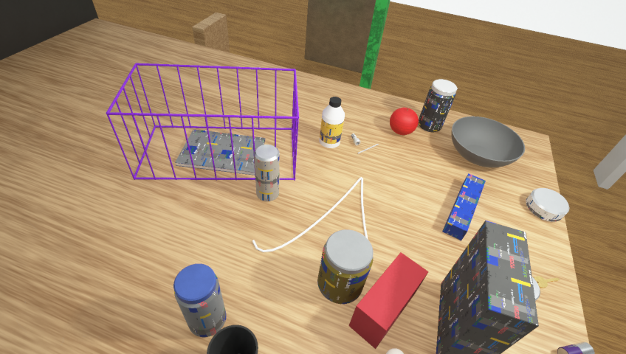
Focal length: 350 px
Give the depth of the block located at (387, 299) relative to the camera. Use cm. 57
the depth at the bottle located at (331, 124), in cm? 90
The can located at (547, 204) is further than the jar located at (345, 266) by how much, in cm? 26
